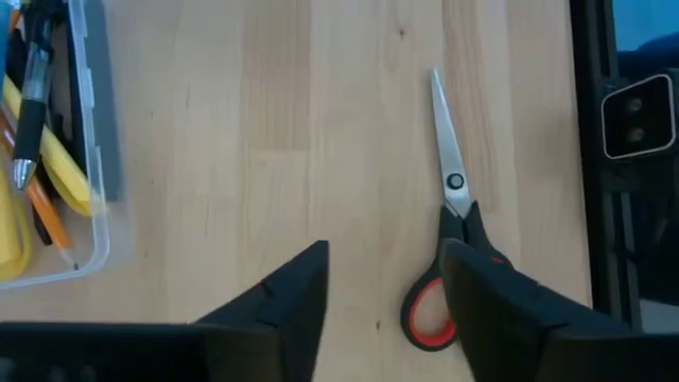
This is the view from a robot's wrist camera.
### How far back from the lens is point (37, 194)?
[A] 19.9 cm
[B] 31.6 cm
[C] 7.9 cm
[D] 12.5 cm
[A]

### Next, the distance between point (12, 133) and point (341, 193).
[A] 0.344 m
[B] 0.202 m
[B]

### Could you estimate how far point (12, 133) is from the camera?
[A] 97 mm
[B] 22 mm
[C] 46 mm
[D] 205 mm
[D]

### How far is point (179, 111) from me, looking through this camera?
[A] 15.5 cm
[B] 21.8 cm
[B]

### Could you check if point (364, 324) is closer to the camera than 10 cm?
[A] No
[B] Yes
[A]

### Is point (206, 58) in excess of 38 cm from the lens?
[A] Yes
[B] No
[B]

